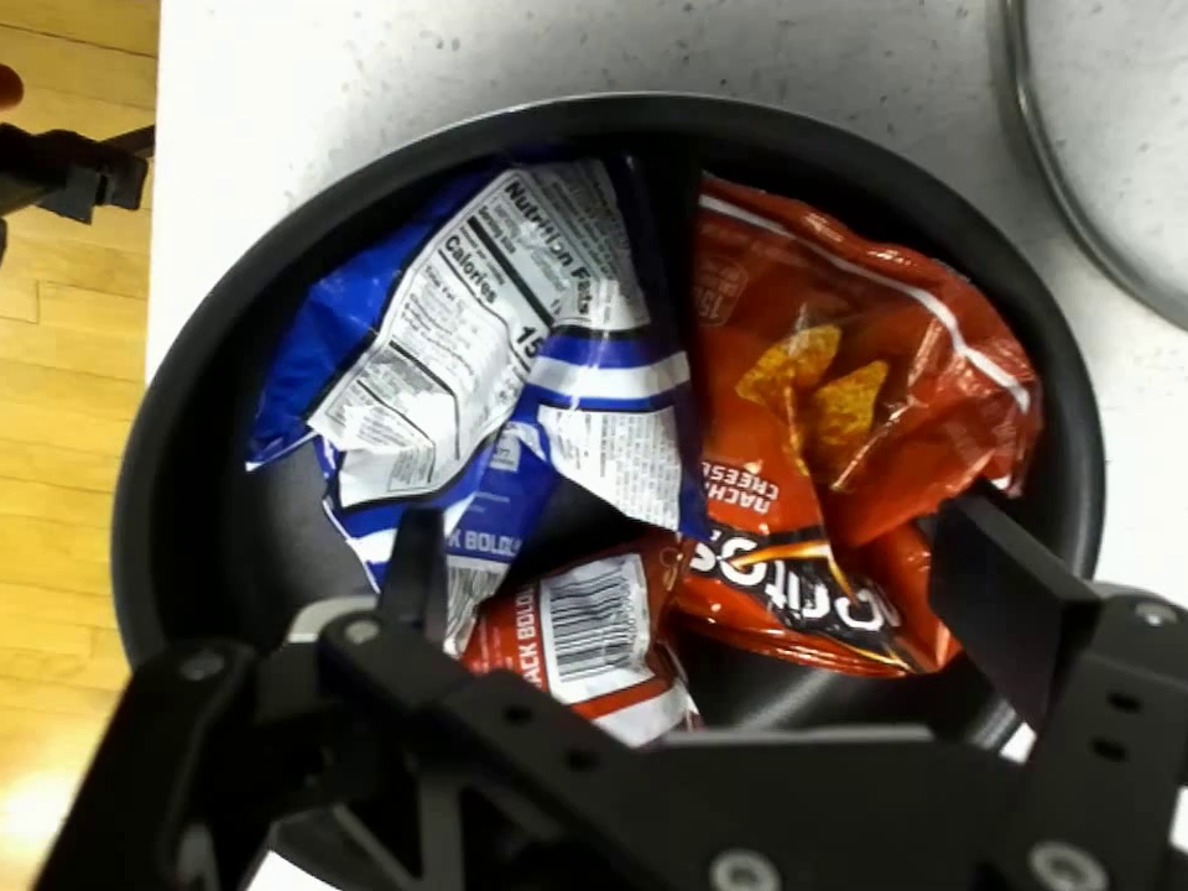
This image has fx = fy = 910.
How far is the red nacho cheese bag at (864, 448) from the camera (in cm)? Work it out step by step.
True span ~ 8.8 cm
Endpoints: (701, 406), (1017, 488)
Apparent span = sqrt((1017 - 701)**2 + (488 - 406)**2) = 326 px
Depth = focal length * true span / apparent span = 910 * 8.8 / 326 = 24.6 cm
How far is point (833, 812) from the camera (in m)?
0.087
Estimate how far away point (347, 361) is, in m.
0.252
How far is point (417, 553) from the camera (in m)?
0.137
